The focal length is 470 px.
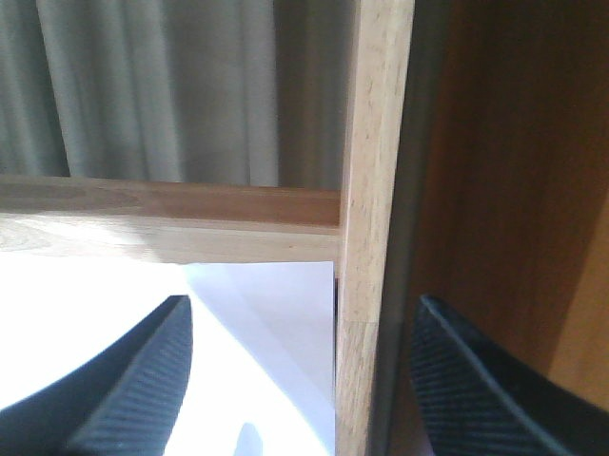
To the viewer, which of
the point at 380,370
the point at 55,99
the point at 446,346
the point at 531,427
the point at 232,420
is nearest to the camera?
the point at 531,427

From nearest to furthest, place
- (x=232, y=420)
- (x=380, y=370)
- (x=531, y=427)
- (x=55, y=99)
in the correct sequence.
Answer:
(x=531, y=427), (x=380, y=370), (x=232, y=420), (x=55, y=99)

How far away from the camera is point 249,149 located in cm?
62.7

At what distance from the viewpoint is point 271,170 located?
0.66 metres

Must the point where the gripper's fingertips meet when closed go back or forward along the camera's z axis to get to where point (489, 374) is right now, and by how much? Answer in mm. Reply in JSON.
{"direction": "back", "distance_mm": 39}

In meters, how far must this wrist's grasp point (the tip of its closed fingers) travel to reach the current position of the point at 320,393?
0.07

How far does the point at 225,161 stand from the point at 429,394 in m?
0.56

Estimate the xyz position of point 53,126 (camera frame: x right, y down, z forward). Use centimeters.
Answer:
(-32.2, -11.2, 61.2)

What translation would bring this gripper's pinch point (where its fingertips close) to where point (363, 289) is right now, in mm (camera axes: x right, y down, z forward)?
(16, -10, 1)

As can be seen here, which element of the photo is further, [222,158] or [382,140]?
[222,158]

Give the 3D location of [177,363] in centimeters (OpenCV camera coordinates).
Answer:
(-2.7, 3.3, 10.3)

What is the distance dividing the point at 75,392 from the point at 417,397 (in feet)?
0.26

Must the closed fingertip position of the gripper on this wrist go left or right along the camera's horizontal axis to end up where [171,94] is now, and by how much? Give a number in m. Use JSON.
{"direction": "left", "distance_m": 0.166}

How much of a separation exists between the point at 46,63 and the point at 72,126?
0.08 meters

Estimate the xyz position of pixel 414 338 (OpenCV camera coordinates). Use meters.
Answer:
(0.028, 0.031, 0.117)

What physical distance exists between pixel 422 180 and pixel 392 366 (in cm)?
5.4

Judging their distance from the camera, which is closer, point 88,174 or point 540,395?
point 540,395

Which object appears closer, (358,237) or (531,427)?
(531,427)

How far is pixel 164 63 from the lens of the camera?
57.3cm

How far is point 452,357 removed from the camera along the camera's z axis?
9.4cm

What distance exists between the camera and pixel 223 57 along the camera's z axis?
56.7cm

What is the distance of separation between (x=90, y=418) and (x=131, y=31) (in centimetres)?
56.9

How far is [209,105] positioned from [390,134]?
0.53 metres

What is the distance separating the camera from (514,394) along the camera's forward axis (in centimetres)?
7.5

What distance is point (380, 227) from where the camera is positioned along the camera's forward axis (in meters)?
0.11

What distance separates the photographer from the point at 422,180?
13.3cm

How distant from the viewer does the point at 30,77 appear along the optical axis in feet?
1.89
